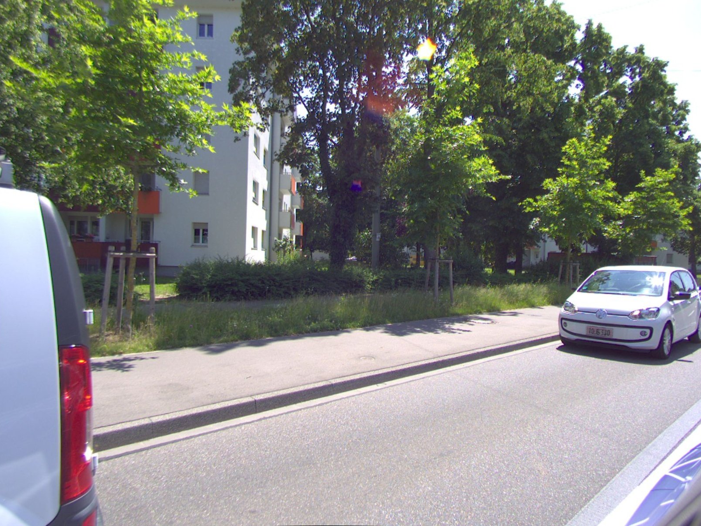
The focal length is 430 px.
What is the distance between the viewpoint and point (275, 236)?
31.3 meters

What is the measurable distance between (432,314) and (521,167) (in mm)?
15311

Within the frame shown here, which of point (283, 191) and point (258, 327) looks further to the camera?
point (283, 191)

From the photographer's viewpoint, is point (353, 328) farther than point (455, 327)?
No

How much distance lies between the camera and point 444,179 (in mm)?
10704

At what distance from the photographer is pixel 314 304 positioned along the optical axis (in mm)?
8955

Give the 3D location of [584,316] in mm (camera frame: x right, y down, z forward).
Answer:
(4029, 886, 7738)

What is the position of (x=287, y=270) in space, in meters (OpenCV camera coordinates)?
(-2.05, 0.22, 13.89)

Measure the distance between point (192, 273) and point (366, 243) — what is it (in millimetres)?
8832

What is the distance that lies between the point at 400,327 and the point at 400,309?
1.37 m

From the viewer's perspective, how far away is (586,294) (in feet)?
26.5

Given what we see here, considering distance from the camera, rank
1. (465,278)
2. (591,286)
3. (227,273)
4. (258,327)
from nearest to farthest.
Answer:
(258,327)
(591,286)
(227,273)
(465,278)

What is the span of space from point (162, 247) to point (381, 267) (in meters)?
12.3

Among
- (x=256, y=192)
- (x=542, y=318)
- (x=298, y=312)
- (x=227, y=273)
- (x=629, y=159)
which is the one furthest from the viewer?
(x=629, y=159)

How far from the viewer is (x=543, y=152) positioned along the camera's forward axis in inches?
883

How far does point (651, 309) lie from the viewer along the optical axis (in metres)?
7.38

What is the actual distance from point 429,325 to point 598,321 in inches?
116

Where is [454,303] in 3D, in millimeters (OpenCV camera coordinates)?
(2686, 1010, 11536)

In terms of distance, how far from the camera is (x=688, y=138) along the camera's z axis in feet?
113

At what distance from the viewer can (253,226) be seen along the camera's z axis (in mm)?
25854

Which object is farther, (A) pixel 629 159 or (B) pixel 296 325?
(A) pixel 629 159

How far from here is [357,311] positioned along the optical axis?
29.7ft

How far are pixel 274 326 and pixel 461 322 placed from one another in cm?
424
